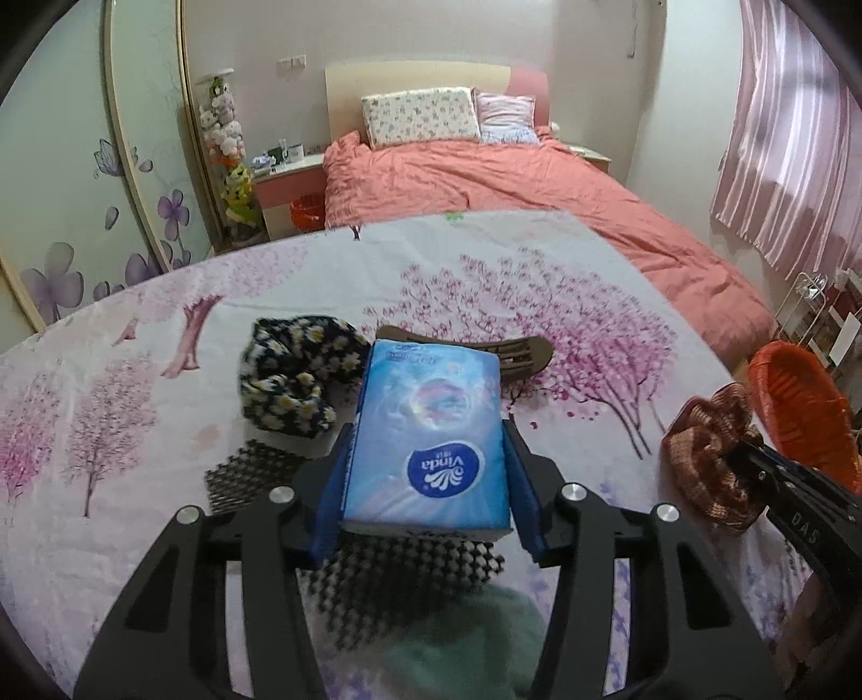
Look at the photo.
Hey, could you tell me where the blue Vinda tissue pack sits relative to the gripper camera? Give me x, y, z in m, with the axes defined as x right, y down, z forward. (-0.001, 0.037, 0.099)
so where's the daisy-print scrunchie relative to the camera? x, y, z please, in m, axes x right, y down, z forward. (-0.067, 0.006, 0.147)
